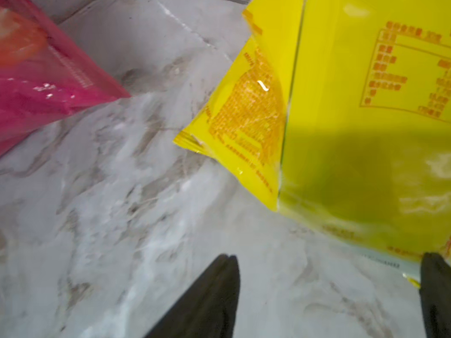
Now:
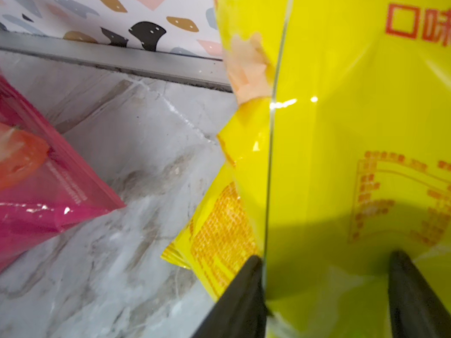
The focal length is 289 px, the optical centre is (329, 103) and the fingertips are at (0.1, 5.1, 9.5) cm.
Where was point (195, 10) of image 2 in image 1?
out of view
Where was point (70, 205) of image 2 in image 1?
[77, 89]
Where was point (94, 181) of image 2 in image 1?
[97, 71]
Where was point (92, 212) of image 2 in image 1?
[99, 98]
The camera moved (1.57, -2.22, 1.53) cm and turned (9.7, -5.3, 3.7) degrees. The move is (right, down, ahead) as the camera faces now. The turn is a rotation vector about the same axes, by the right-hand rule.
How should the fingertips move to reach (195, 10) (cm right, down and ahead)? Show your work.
In image 1: out of view, so can't triangulate
Depth by eye ≈ 21.7 cm
Right of the camera ≈ -10.0 cm
Down from the camera ≈ -6.5 cm
From the fingertips = (right, down, depth) - fingertips = (-10.0, -6.5, 21.7) - (0.1, 5.1, 9.5) = (-10.1, -11.6, 12.2) cm
Is that point where the fingertips would close? no
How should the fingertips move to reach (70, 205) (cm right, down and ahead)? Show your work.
In image 1: (77, 89)
Lens distortion: small, but non-square pixels can throw off triangulation
Depth by eye ≈ 15.6 cm
Right of the camera ≈ -14.0 cm
Down from the camera ≈ 5.2 cm
From the fingertips = (right, down, depth) - fingertips = (-14.0, 5.2, 15.6) - (0.1, 5.1, 9.5) = (-14.1, 0.1, 6.1) cm
Is that point where the fingertips would close? no
